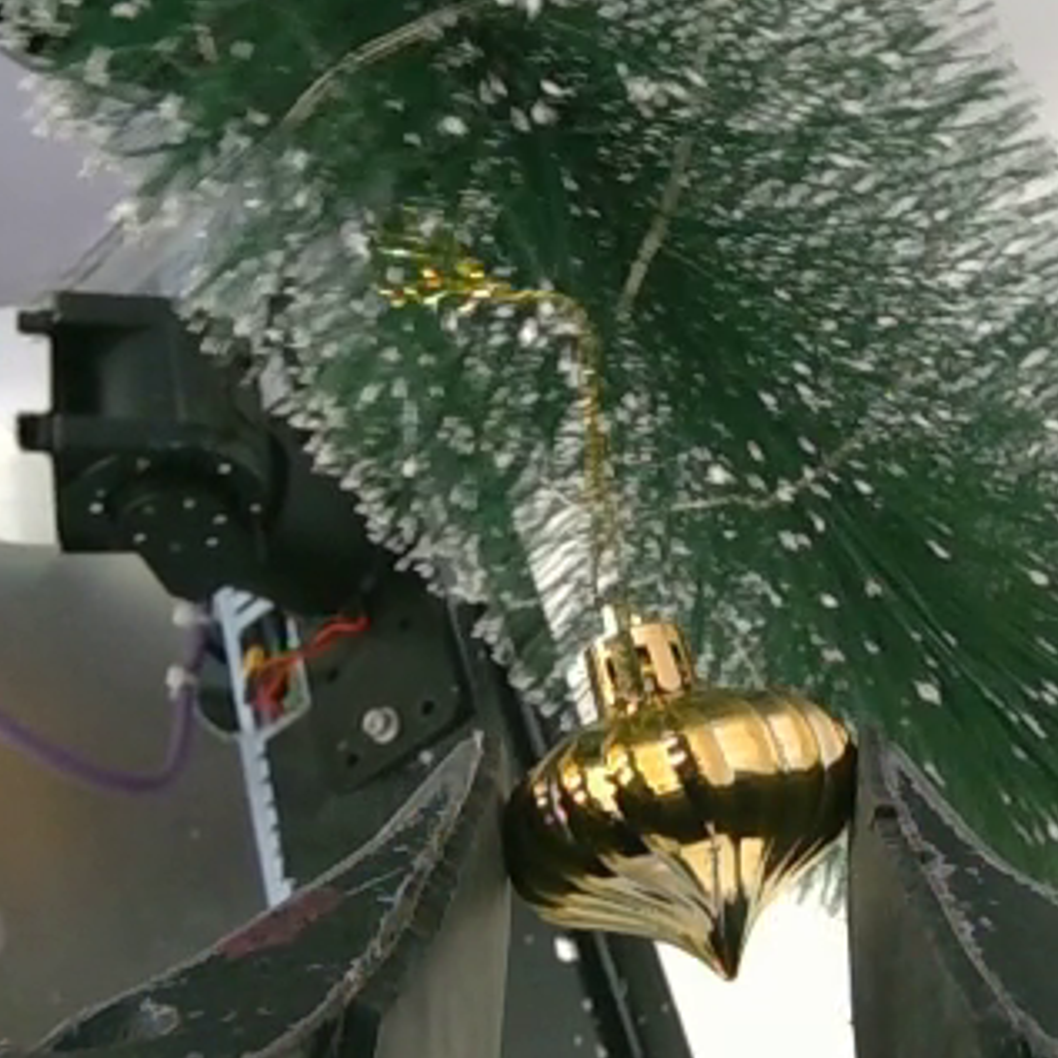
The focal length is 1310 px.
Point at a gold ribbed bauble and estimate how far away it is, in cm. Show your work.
Location: (662, 826)
Endpoints: (558, 745), (802, 870)
Span in pixels = sqrt((802 - 558)**2 + (870 - 745)**2) = 274 px
Real span ~ 2.8 cm
Depth = focal length * real span / span in pixels = 1310 * 2.8 / 274 = 13.4 cm
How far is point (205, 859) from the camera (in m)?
0.55
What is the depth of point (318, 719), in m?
0.52
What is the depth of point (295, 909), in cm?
9.6
